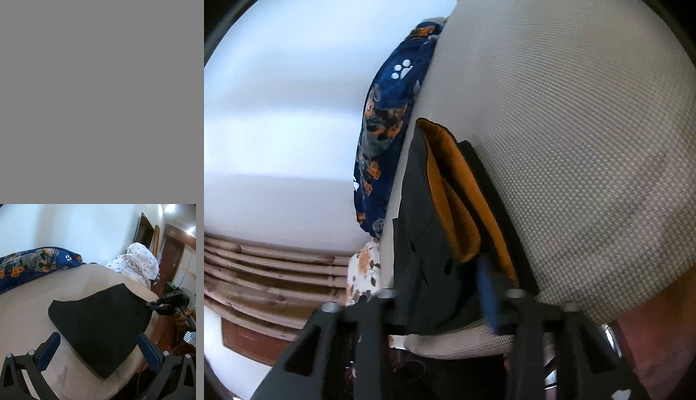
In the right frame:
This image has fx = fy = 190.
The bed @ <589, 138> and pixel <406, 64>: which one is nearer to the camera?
The nearer one is the bed @ <589, 138>.

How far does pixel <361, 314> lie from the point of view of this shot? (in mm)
Depth: 63 millimeters.

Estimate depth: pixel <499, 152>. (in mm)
About 162 millimeters.

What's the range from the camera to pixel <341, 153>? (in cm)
Roughly 71 centimeters.

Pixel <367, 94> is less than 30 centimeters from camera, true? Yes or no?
no

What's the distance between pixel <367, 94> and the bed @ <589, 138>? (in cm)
The distance is about 65 centimeters.

